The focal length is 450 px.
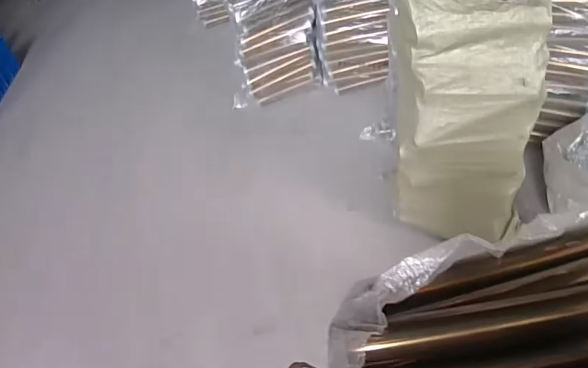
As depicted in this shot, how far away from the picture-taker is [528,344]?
0.439m

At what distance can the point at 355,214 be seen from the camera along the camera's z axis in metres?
1.774

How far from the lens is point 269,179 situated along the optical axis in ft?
7.017

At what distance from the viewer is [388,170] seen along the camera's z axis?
1.919m

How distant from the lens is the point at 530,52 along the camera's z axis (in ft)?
3.495

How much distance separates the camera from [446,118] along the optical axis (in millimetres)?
1198

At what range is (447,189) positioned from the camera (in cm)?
134.4

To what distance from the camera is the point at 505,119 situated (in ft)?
3.791

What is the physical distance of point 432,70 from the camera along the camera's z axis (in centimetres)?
113.9
